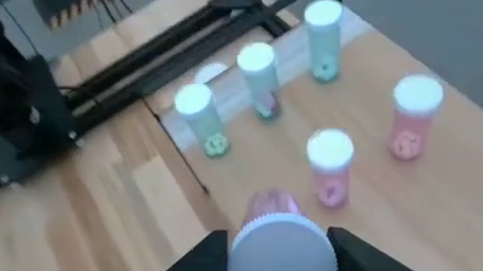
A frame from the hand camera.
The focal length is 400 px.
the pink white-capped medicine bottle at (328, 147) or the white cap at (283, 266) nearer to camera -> the white cap
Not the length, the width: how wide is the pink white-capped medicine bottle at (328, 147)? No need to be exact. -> 2cm
